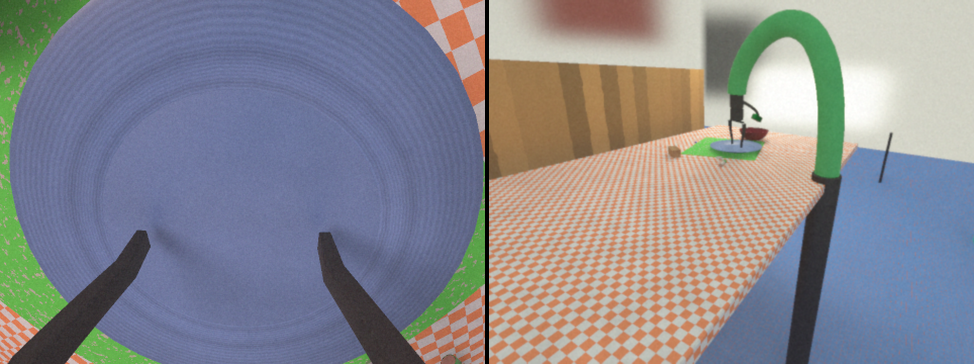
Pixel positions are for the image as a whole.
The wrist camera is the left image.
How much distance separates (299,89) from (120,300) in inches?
5.49

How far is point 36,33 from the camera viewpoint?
0.104 m

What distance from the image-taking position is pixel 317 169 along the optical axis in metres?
0.120

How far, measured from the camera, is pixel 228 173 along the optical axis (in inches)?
4.85

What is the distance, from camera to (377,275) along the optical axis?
0.139m

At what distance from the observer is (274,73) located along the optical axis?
10.2 cm

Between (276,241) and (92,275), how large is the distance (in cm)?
9.8

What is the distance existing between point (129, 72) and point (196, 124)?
0.104 feet

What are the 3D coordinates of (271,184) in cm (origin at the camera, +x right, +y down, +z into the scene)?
(1.1, 0.1, 12.4)

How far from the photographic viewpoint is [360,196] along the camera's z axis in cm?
12.4

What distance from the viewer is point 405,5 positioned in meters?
0.093

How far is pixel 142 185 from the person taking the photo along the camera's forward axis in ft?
0.420

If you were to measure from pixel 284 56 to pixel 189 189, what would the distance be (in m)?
0.065

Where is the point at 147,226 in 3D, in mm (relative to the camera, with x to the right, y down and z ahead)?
(-43, 20, 138)

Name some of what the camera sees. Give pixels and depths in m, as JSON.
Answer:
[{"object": "plate", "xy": [247, 170], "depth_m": 0.122}]

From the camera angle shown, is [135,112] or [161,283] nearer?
[135,112]
